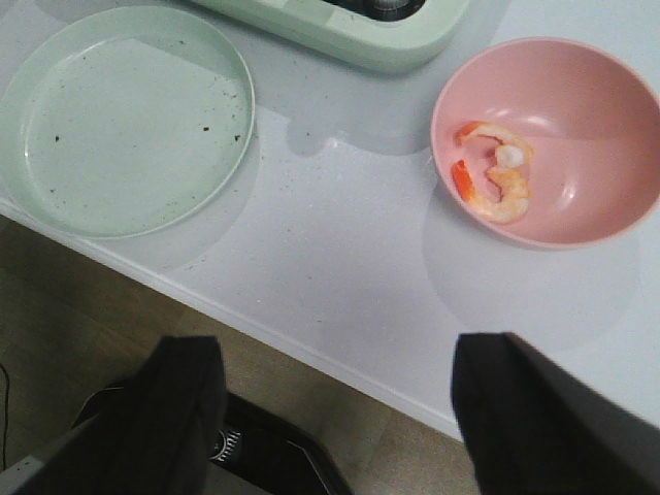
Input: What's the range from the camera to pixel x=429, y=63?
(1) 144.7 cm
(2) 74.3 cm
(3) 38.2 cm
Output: (3) 38.2 cm
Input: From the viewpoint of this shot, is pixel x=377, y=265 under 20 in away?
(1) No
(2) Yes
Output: (2) Yes
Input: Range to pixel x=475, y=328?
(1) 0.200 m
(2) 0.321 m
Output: (2) 0.321 m
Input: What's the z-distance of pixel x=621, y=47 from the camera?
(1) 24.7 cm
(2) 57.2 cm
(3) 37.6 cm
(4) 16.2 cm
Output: (3) 37.6 cm
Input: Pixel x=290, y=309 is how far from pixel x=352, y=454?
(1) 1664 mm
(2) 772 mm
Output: (2) 772 mm
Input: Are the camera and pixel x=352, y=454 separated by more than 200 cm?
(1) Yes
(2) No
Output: (2) No
